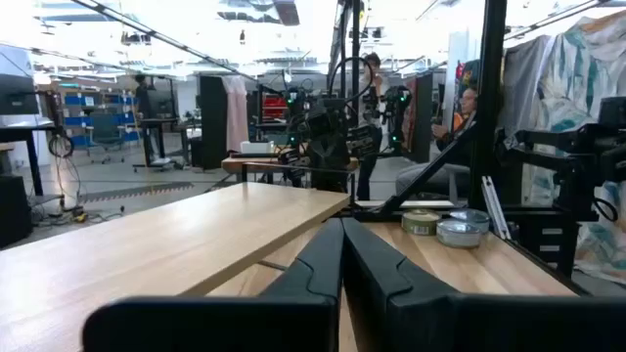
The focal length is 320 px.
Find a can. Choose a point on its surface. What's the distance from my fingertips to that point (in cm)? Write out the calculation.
Where the fingertips would meet: pixel (344, 234), depth ≈ 11.0 cm
Can: pixel (421, 219), depth ≈ 69.6 cm
Forward = object depth - fingertip depth = 69.6 - 11.0 = 58.6 cm
Right of the fingertips ≈ 22.2 cm
Down from the fingertips ≈ 7.1 cm
Total distance = sqrt(forward^2 + right^2 + down^2) = sqrt(58.6^2 + 22.2^2 + 7.1^2) = 63.1 cm
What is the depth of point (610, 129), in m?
0.696
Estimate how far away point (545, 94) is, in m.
2.924
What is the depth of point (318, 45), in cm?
460.4
